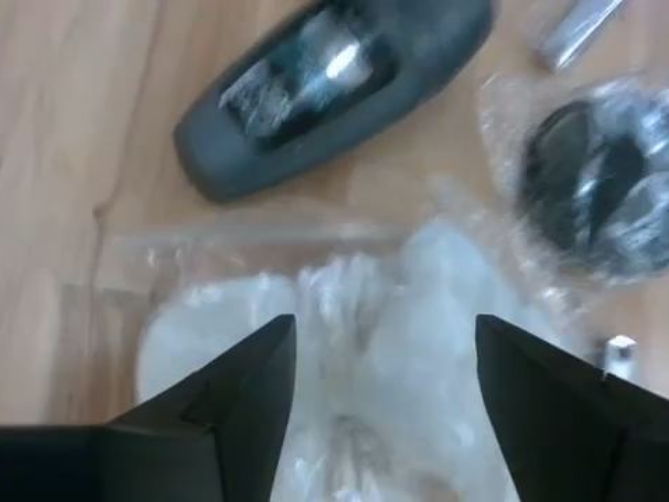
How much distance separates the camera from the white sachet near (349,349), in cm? 13.6 cm
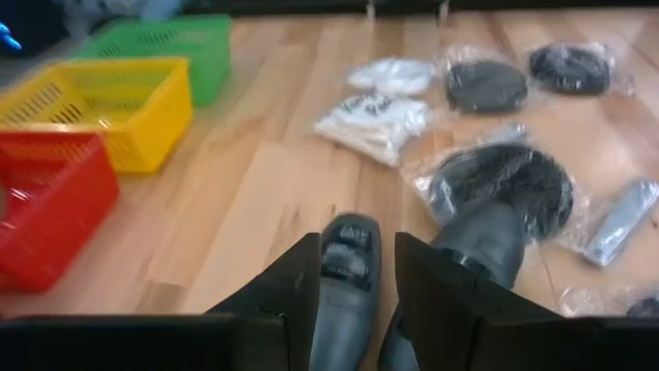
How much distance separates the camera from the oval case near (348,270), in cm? 17.1 cm
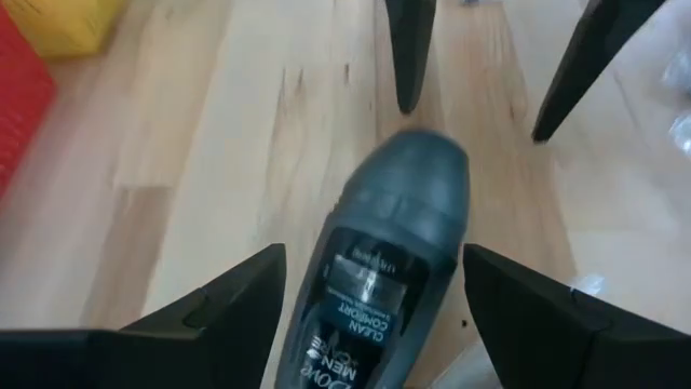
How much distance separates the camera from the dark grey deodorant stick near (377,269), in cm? 10.2 cm
